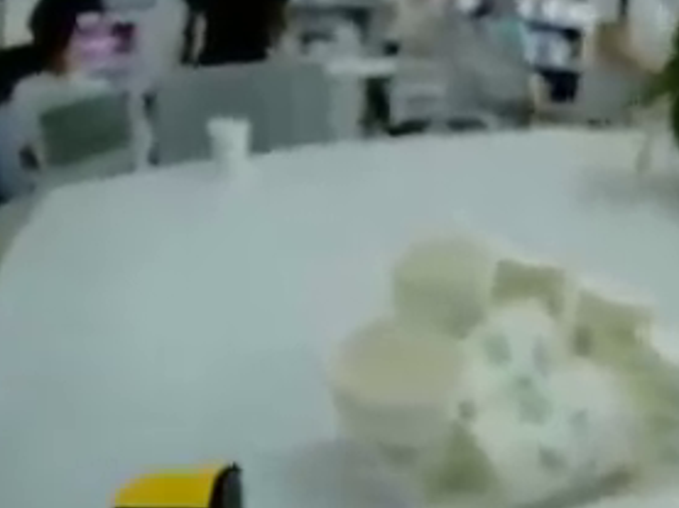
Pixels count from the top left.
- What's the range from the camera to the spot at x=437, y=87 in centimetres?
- 261.0 centimetres
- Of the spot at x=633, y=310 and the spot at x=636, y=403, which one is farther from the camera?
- the spot at x=633, y=310
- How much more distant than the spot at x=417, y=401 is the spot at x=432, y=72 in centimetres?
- 238.3 centimetres
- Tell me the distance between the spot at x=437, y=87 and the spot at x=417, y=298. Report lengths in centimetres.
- 247.2 centimetres
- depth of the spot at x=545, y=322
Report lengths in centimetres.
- 30.7 centimetres
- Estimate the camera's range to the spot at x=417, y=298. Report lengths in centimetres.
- 34.8 centimetres
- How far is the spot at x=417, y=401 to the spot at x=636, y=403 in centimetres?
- 11.4 centimetres
